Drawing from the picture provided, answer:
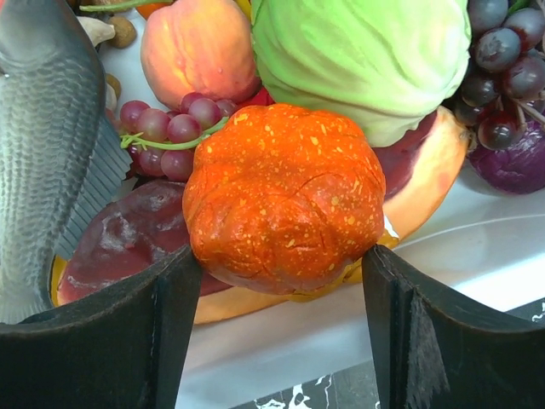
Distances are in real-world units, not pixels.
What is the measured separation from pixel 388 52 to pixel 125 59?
22.9cm

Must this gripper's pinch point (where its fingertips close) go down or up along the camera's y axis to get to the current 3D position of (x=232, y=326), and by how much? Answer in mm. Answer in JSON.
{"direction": "down", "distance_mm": 46}

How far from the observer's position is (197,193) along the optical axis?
13.6 cm

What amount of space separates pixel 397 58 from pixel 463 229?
144 mm

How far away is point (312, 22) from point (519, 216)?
0.179 m

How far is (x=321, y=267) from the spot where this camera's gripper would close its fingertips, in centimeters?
2.9

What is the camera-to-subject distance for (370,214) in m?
0.126

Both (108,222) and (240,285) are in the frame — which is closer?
(240,285)

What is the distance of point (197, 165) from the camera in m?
0.145

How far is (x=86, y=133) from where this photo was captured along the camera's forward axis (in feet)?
0.679

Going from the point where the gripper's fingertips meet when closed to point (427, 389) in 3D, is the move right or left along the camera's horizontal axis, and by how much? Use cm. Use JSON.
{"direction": "right", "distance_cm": 2.8}

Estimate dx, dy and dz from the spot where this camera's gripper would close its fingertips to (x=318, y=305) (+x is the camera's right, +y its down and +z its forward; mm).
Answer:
(19, 32, 35)

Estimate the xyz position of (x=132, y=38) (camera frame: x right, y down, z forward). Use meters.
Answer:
(-0.106, -0.126, 0.290)

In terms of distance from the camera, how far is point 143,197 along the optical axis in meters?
0.190

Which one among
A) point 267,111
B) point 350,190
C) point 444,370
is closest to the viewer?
point 444,370

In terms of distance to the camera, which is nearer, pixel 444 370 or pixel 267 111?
pixel 444 370

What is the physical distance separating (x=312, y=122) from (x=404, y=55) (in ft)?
0.139

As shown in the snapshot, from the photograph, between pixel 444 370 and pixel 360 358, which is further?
pixel 360 358

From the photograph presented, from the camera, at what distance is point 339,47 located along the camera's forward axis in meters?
0.135

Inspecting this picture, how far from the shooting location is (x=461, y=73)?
155mm

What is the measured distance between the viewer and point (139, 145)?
20.3 cm

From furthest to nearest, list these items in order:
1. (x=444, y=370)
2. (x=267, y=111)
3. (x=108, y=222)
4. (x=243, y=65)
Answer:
(x=243, y=65) > (x=108, y=222) > (x=267, y=111) > (x=444, y=370)

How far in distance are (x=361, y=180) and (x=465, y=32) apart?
7.8 centimetres

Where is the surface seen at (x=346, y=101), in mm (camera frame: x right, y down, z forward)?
(30, -41, 147)

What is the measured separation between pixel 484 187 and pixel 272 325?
19.5cm

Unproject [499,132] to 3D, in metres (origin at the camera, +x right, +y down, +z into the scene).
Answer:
(0.127, -0.040, 0.196)

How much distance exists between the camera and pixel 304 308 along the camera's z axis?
18.8cm
